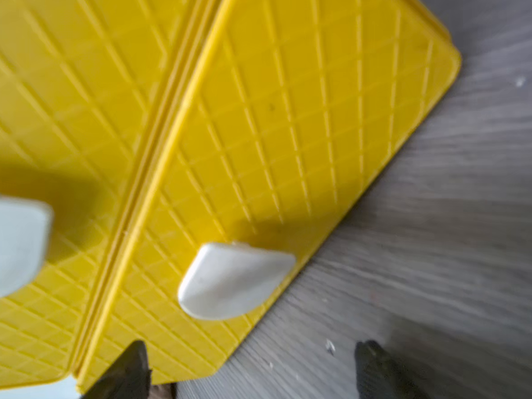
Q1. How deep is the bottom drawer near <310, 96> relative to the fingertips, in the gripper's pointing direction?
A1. To be level with the bottom drawer near <310, 96>, the gripper must still advance 1.5 cm.

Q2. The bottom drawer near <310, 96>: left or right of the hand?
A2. To center on the bottom drawer near <310, 96>, the arm must translate right.

